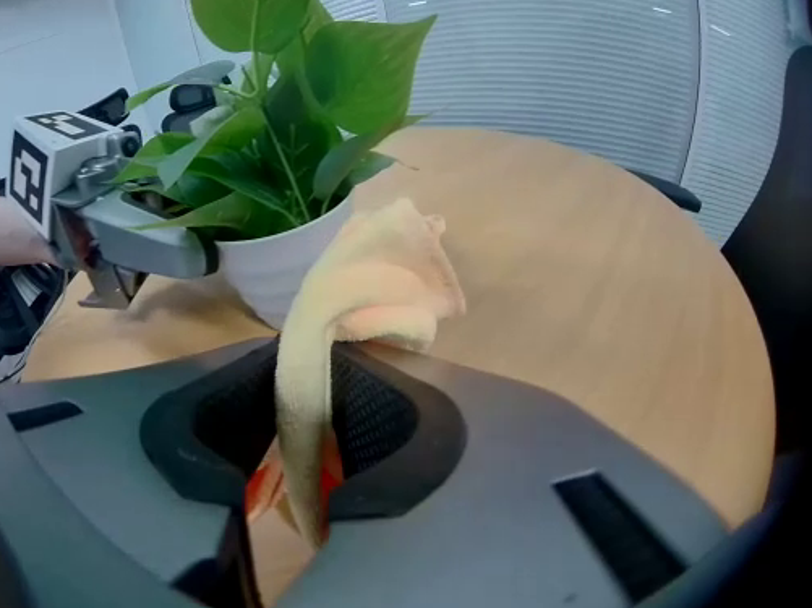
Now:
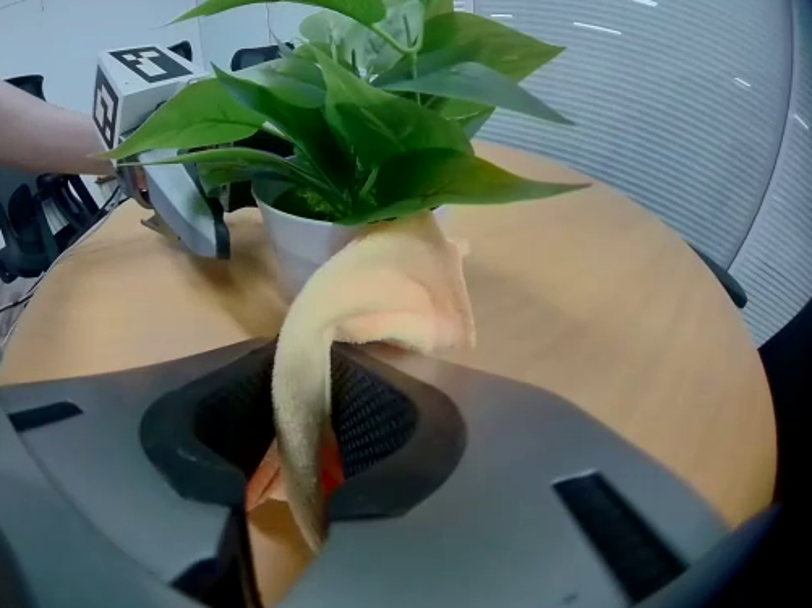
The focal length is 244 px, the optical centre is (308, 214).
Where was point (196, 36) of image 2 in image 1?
[131, 78]
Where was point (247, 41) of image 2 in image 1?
[181, 75]
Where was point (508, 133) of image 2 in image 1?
[442, 114]
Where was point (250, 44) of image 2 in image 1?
[185, 78]
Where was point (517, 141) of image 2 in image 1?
[450, 118]
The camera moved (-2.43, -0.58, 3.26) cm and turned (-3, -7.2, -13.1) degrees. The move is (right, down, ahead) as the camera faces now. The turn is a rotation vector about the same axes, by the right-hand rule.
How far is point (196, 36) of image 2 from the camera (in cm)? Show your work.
In image 1: (131, 78)
Lens distortion: too large to triangulate
Depth by eye ≈ 177.3 cm
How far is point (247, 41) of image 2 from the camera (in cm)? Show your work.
In image 1: (181, 75)
Lens distortion: too large to triangulate
Depth by eye ≈ 135.7 cm
